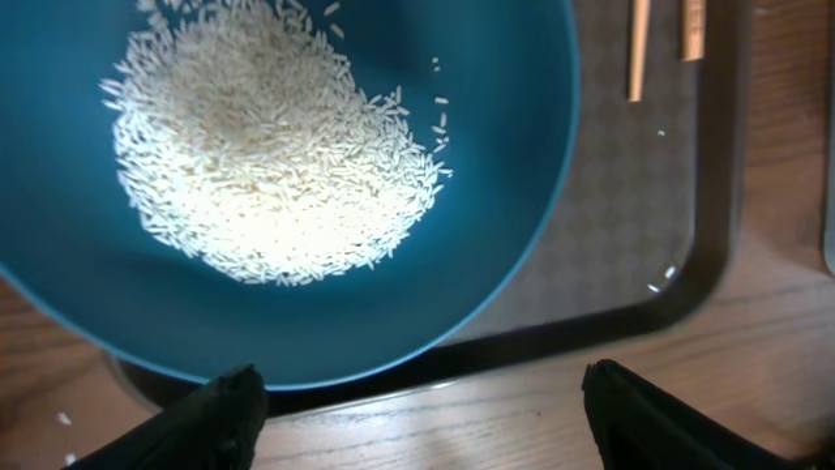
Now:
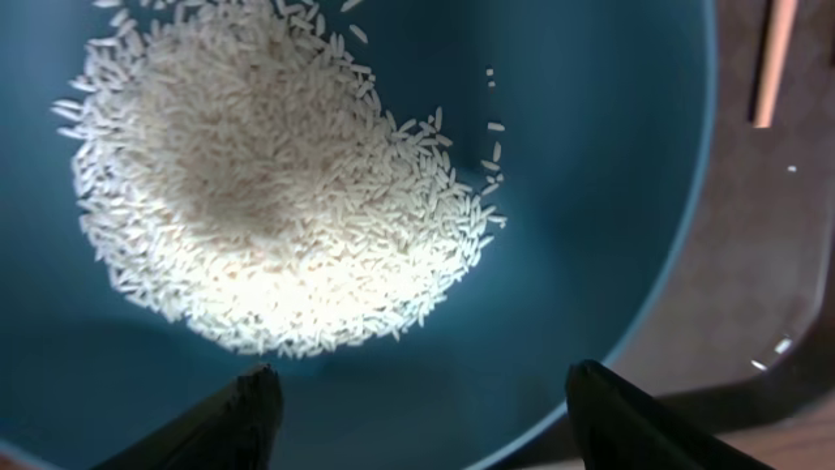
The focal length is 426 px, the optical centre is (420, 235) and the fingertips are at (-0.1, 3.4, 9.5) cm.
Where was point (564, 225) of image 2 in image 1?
[493, 170]
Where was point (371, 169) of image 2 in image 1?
[348, 131]
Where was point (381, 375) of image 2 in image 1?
[361, 293]
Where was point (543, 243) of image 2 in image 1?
[480, 185]
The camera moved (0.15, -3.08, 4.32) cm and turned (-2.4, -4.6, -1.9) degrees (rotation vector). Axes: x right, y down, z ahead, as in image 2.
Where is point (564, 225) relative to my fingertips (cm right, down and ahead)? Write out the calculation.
Same point in image 1: (493, 170)
Lens distortion: small
Without the rotation = (493, 170) rotated by (2.4, 4.6, 1.9) degrees = (532, 153)
Parallax in y = 153 - 225 = -72 px
Pixels from centre = 153 - 235 = -82 px
Depth = (focal length * move down - pixels from centre * move ahead) / parallax = (426 * (-3.08) - (-82) * 4.32) / (-72) = (-1312.08 - (-354.24)) / (-72) = -957.84 / (-72) = 13.3 cm
Right of the camera = (x - centre x) * depth / focal length = (564 - 420) * 13.3 / 426 = 4.5 cm
Down from the camera = (y - centre y) * depth / focal length = (225 - 235) * 13.3 / 426 = -0.3 cm
From the fingertips = (right, down, depth) - fingertips = (4.5, -0.3, 13.3) - (-0.1, 3.4, 9.5) = (4.6, -3.7, 3.8) cm
Would closing now pinch that exact spot? no
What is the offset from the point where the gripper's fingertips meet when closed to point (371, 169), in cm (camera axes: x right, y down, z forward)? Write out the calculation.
Same point in image 1: (348, 131)
Lens distortion: small
Without the rotation = (348, 131) rotated by (2.4, 4.6, 1.9) degrees = (386, 111)
Parallax in y = 111 - 169 = -58 px
Pixels from centre = 111 - 235 = -124 px
Depth = (focal length * move down - pixels from centre * move ahead) / parallax = (426 * (-3.08) - (-124) * 4.32) / (-58) = (-1312.08 - (-535.68)) / (-58) = -776.4 / (-58) = 13.4 cm
Right of the camera = (x - centre x) * depth / focal length = (371 - 420) * 13.4 / 426 = -1.5 cm
Down from the camera = (y - centre y) * depth / focal length = (169 - 235) * 13.4 / 426 = -2.1 cm
From the fingertips = (right, down, depth) - fingertips = (-1.5, -2.1, 13.4) - (-0.1, 3.4, 9.5) = (-1.4, -5.5, 3.9) cm
Would closing now pinch that exact spot? no
